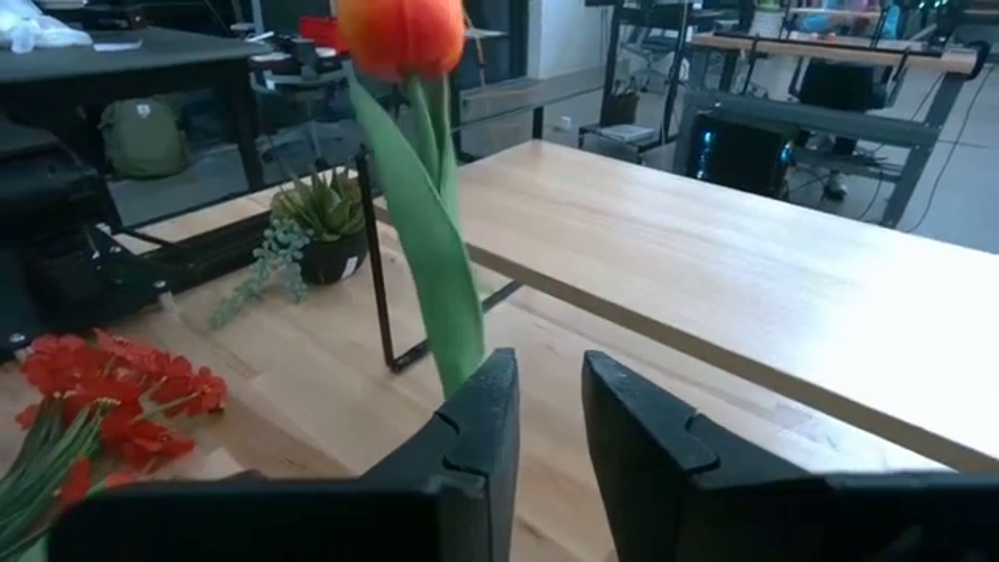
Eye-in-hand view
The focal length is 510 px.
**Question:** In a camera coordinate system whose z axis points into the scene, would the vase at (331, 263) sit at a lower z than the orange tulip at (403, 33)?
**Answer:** no

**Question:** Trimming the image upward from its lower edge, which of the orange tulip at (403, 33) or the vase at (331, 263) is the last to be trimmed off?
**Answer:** the orange tulip

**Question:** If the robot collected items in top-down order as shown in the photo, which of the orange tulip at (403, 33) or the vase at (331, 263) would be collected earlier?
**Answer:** the orange tulip

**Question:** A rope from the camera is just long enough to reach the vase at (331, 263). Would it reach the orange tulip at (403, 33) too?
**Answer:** yes

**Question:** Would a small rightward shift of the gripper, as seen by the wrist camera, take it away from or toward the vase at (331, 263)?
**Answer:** away from

